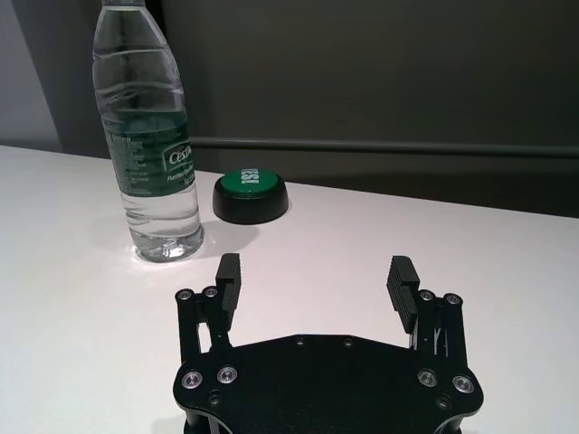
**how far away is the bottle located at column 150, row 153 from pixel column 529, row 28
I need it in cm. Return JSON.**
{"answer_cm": 78.5}

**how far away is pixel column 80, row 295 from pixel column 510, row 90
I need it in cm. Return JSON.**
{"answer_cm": 86.0}

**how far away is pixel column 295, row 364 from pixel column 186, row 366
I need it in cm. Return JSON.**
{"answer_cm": 3.2}

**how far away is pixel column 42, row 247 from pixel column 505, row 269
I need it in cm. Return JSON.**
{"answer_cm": 42.0}

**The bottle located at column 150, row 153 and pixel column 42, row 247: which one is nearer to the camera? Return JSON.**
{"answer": "bottle located at column 150, row 153"}

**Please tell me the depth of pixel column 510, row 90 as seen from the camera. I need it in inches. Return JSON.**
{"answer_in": 29.6}

